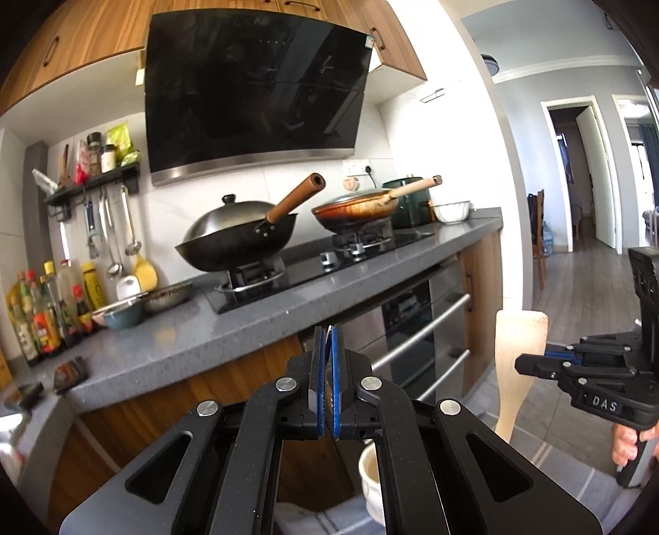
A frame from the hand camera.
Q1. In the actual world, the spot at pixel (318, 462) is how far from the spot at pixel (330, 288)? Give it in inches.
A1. 17.0 in

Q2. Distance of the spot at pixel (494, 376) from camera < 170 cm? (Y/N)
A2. Y

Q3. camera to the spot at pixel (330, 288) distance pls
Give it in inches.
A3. 18.3 in

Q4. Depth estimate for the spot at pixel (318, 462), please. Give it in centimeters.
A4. 48.7 cm

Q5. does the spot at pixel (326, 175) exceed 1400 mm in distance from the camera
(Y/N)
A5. N

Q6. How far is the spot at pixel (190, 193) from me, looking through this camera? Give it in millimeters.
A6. 807 mm

